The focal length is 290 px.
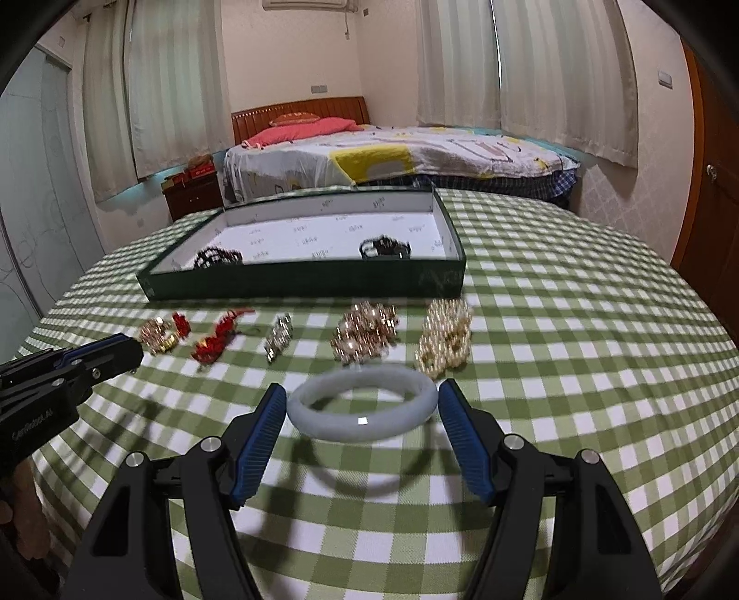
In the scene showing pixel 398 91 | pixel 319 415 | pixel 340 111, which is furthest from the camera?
pixel 340 111

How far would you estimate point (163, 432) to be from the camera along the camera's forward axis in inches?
5.26

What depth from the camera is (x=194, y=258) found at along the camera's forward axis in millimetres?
330

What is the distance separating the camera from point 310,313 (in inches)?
8.43

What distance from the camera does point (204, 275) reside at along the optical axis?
22.5 cm

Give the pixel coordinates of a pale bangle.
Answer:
(362,406)

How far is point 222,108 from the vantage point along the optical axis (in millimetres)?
1671

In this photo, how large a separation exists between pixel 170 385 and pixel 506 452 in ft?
0.667

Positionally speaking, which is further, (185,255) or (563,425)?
(185,255)

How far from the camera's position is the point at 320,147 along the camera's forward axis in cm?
68.1

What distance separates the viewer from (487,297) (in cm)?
21.2

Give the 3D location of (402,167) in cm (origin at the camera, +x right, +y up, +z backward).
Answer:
(10.5, 37.1, -63.2)

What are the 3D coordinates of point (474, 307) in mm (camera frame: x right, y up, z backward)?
(87, 7, -203)

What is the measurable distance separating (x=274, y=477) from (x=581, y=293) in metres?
0.281

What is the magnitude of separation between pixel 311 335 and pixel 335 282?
1.87 inches

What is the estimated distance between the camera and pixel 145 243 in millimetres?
463

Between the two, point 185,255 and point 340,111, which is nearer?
point 185,255

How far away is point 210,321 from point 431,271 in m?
0.185
